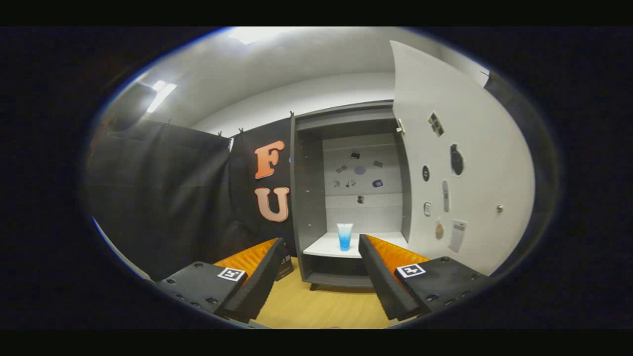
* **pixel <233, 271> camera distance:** 73 mm
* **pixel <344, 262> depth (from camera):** 720 mm
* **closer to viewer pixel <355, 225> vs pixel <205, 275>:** pixel <205, 275>
